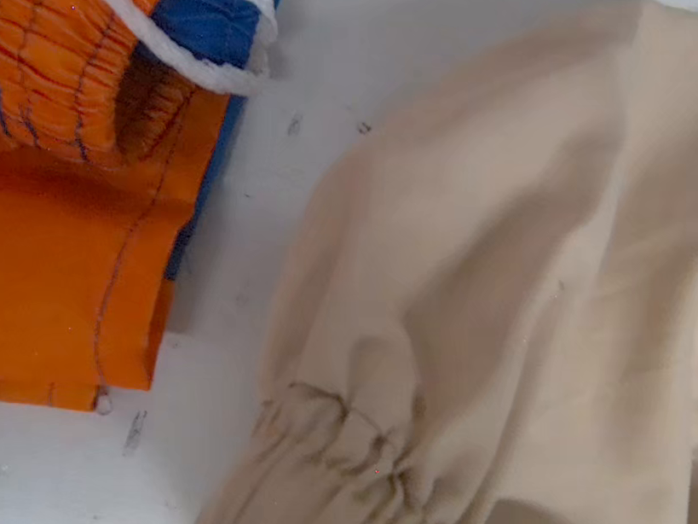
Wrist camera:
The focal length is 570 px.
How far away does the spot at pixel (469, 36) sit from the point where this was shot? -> 20.8 cm.
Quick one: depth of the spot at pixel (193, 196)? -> 15.7 cm.
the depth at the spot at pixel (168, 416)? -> 15.9 cm.
